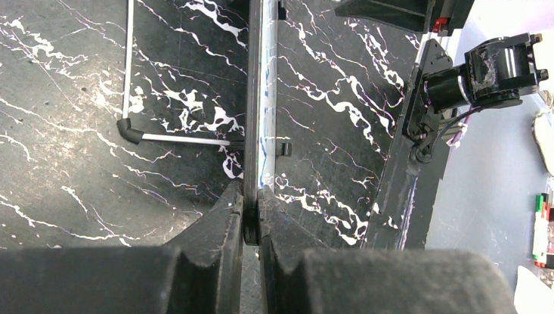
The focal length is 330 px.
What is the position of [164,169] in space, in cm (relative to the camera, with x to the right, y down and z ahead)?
(-10.3, 1.1, 29.1)

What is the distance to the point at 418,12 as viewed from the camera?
10.07 inches

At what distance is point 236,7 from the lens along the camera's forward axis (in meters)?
0.353

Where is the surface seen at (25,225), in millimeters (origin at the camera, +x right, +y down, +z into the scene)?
(-186, 50, 228)

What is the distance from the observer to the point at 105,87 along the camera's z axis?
0.269 meters

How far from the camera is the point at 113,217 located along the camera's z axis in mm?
263

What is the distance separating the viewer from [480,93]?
45.0 centimetres

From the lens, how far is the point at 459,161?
58.1 cm

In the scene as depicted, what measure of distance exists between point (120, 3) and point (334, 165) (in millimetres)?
290

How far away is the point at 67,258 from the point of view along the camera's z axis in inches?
1.25

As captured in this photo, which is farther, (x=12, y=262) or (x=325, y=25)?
(x=325, y=25)

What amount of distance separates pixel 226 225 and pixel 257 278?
0.859 feet

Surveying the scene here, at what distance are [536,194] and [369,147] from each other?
1.794 ft

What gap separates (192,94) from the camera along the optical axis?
1.032 feet

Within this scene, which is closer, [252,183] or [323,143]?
[252,183]

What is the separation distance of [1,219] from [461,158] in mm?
636

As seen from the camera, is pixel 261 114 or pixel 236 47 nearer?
pixel 261 114

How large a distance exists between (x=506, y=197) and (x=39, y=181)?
76.6 cm

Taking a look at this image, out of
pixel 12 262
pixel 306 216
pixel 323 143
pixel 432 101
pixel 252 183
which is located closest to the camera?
pixel 12 262

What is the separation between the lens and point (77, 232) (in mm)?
247

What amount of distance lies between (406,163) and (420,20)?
0.273 metres

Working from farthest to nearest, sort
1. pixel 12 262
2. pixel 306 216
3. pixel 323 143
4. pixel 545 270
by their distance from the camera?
pixel 545 270 > pixel 323 143 > pixel 306 216 > pixel 12 262

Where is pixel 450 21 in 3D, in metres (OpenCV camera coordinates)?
(0.127, -0.100, 0.245)
